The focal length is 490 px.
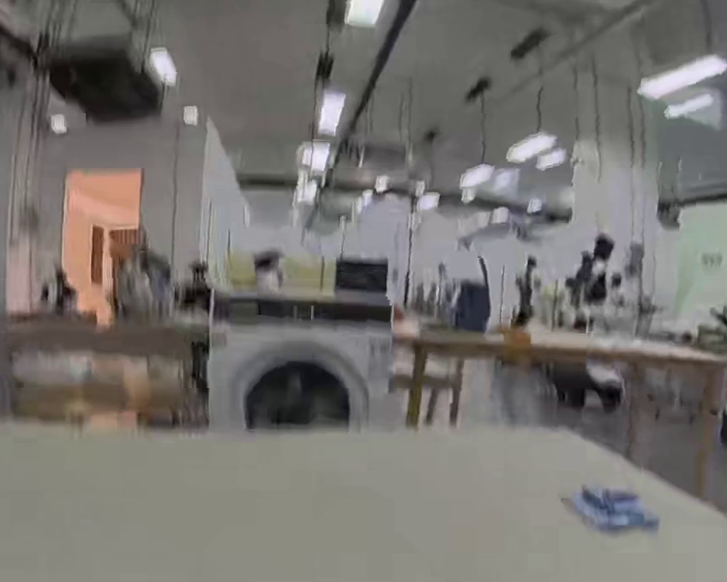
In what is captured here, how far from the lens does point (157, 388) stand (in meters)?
1.905

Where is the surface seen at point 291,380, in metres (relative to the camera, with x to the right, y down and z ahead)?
(-0.235, 0.292, 1.569)

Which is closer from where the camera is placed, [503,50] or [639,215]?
[639,215]

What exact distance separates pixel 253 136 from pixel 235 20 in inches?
88.11

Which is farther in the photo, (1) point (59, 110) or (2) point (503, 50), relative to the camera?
(2) point (503, 50)

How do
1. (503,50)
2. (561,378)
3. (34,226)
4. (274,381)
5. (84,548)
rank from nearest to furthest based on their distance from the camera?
(84,548) → (274,381) → (561,378) → (34,226) → (503,50)

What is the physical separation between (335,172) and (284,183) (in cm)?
96.5

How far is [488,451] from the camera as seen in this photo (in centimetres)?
96.0

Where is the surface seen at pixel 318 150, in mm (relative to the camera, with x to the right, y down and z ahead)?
(-789, -2629, 8919)

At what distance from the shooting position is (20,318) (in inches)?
61.69

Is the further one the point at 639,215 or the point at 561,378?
the point at 639,215

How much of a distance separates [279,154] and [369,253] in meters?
2.507

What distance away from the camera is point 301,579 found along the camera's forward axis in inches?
18.14

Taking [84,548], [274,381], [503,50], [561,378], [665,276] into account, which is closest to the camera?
[84,548]

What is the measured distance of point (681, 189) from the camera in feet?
22.732

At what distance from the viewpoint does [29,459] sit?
694 mm

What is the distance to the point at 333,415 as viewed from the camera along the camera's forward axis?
1.605 m

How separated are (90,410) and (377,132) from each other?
8447mm

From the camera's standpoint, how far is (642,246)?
6.413m

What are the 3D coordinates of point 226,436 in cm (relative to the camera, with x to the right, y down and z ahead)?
(-28.5, 29.8, 95.3)

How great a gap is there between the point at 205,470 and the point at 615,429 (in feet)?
12.373

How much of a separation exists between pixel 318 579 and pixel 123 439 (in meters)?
0.592

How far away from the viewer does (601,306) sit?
421.4 cm
